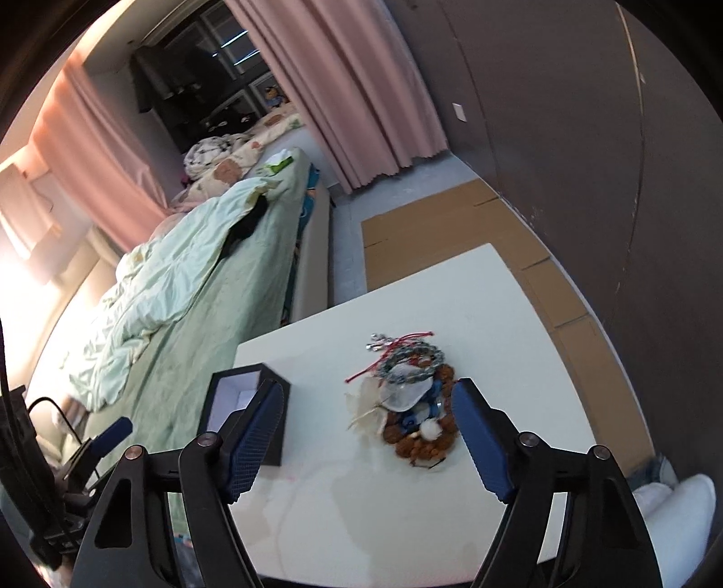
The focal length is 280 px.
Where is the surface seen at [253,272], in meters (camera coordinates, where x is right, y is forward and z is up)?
(-0.273, 0.640, 0.095)

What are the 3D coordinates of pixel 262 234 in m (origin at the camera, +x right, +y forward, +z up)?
(-0.302, 0.762, 0.223)

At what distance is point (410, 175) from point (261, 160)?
3.101 feet

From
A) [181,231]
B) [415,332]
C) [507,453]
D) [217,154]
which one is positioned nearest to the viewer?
[507,453]

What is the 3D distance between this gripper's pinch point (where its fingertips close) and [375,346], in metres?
0.205

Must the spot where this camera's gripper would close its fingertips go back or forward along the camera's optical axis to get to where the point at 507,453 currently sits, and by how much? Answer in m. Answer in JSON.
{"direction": "back", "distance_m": 0.067}

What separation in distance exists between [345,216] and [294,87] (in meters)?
0.830

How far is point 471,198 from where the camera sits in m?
1.168

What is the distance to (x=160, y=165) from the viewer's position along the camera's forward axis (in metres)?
1.483

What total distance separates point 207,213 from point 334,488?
132.9 centimetres

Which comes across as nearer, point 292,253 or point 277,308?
point 277,308

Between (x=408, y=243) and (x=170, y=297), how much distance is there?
94.5 centimetres

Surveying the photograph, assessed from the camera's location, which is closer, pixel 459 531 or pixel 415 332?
pixel 459 531

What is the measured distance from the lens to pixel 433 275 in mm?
363

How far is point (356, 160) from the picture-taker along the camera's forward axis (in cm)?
147.6

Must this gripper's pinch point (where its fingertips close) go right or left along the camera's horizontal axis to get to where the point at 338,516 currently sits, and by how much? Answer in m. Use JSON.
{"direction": "left", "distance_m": 0.028}

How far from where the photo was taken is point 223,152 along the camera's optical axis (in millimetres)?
1579

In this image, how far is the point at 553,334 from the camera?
0.642 meters

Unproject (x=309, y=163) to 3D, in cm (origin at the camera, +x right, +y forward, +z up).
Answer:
(-31.9, 141.1, 84.2)

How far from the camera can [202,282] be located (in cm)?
72.2

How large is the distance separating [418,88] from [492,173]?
0.701 m

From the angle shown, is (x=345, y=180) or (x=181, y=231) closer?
(x=181, y=231)

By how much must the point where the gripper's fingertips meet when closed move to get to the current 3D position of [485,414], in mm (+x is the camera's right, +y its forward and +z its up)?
(38, -49, 3)

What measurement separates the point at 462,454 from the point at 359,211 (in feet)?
4.918

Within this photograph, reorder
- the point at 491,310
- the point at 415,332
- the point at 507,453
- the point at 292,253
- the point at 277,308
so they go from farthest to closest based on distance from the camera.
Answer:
the point at 292,253
the point at 277,308
the point at 415,332
the point at 491,310
the point at 507,453

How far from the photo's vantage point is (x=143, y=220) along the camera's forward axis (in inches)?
62.45

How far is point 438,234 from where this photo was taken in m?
1.113
